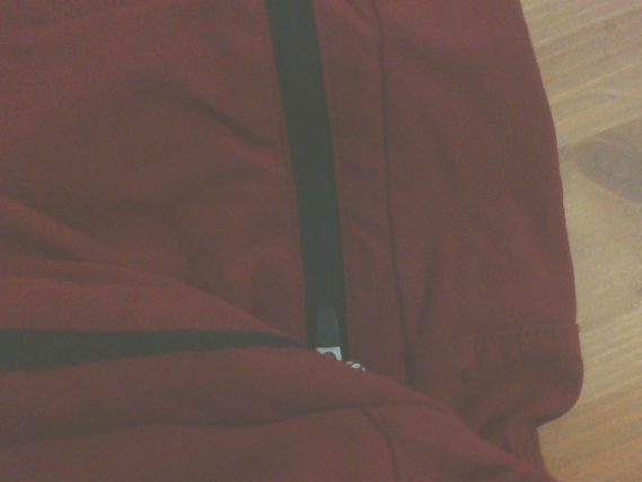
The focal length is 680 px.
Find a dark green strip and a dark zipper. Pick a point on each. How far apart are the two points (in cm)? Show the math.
Dark green strip: at (41, 349), depth ≈ 16.6 cm
Dark zipper: at (291, 22), depth ≈ 18.2 cm
Gap across the image ≈ 10.3 cm
Depth gap = 18.2 - 16.6 = 1.6 cm
Straight-line distance = √(gap across the image² + depth gap²) = √(10.3² + 1.6²) = 10.4 cm
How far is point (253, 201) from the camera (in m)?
0.181
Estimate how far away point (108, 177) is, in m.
0.175
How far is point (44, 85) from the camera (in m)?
0.174
